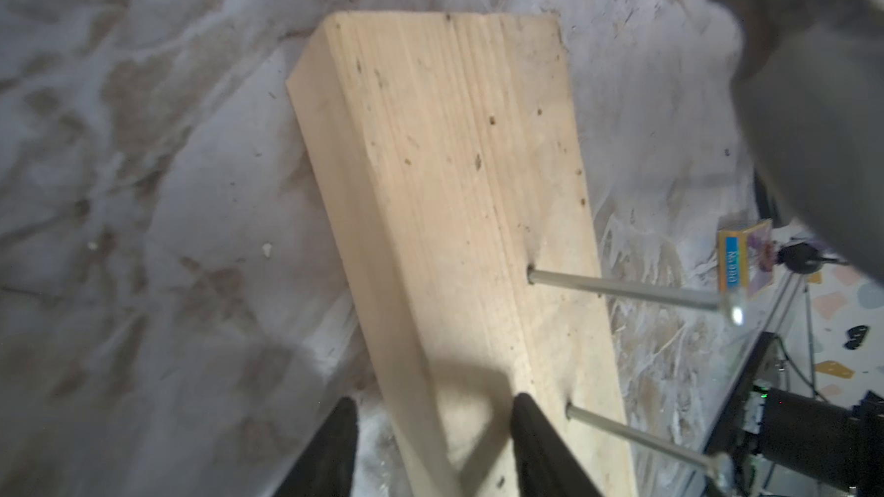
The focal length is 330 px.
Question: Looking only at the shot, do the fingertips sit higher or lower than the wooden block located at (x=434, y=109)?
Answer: lower

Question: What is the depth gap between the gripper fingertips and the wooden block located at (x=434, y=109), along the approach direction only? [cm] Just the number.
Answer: 2.4

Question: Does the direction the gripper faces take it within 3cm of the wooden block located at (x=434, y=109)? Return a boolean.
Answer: false

